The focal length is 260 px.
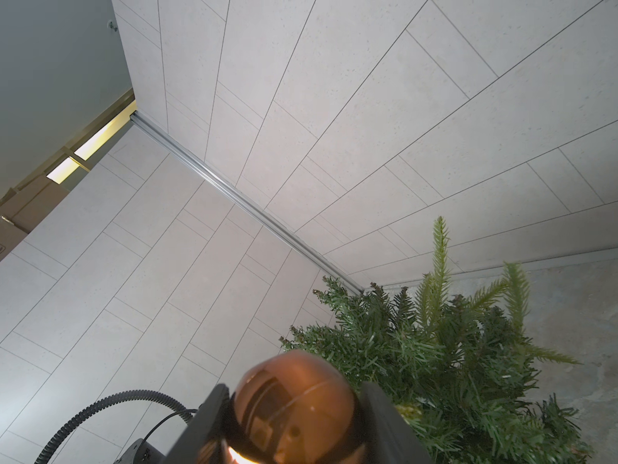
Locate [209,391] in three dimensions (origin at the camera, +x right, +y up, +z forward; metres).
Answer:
(-0.293, -0.434, 0.720)

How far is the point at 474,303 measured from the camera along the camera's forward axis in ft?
0.811

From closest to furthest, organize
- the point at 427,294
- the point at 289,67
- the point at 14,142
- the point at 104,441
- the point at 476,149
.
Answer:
the point at 427,294 → the point at 476,149 → the point at 289,67 → the point at 104,441 → the point at 14,142

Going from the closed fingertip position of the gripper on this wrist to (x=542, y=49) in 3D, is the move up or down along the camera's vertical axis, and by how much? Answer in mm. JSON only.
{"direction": "up", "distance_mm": 250}

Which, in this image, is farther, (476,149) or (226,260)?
(226,260)

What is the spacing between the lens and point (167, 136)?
2.693 ft

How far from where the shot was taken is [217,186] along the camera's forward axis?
34.00 inches

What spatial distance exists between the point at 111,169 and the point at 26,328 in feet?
1.437

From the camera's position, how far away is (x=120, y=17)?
0.553 metres

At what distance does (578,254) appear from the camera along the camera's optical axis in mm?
492

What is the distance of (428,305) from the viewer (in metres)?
0.278

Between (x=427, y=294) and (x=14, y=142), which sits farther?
(x=14, y=142)

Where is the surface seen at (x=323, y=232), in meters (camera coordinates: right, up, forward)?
(0.042, -0.006, 0.834)

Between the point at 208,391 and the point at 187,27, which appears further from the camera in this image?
the point at 208,391

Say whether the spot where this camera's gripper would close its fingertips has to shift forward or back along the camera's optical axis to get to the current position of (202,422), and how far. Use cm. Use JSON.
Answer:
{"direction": "back", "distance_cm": 2.2}

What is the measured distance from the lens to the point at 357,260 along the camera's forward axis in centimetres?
86.5

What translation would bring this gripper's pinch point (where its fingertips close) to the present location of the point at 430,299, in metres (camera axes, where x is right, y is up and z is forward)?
(0.134, -0.012, 0.190)

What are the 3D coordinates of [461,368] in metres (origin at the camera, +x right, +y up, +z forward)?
(0.140, -0.117, 0.242)

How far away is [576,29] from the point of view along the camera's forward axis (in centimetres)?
30.8

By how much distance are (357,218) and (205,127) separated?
470mm

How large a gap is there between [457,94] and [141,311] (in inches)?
33.31

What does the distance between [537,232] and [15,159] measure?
2.370 metres

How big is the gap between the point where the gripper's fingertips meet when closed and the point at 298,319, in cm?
82.0

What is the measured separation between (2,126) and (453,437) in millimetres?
2115

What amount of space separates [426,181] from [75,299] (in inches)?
35.10

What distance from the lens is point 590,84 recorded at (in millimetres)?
332

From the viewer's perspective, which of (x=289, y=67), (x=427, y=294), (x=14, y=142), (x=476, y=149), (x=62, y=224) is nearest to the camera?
(x=427, y=294)
